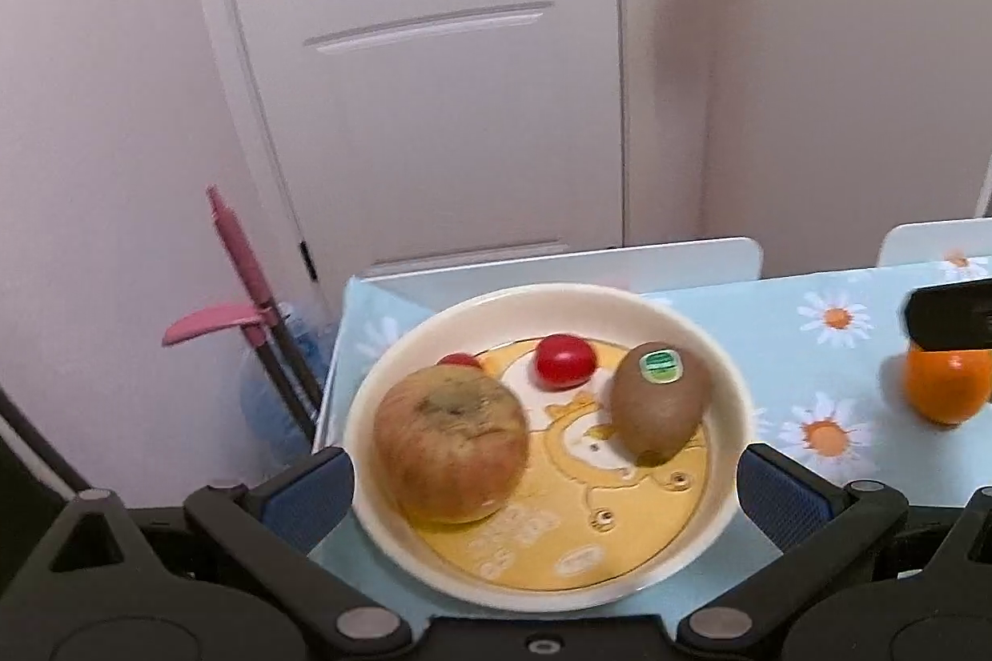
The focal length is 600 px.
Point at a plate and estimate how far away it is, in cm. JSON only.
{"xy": [553, 594], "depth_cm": 22.4}
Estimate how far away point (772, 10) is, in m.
0.83
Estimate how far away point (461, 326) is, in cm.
35.1
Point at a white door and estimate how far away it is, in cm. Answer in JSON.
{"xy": [425, 2], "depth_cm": 102.0}
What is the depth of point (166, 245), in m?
0.84
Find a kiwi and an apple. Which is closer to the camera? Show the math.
Kiwi: pixel (661, 398), depth ≈ 28.0 cm
Apple: pixel (451, 442), depth ≈ 23.6 cm
Comparison: 23.6 < 28.0
Closer: apple
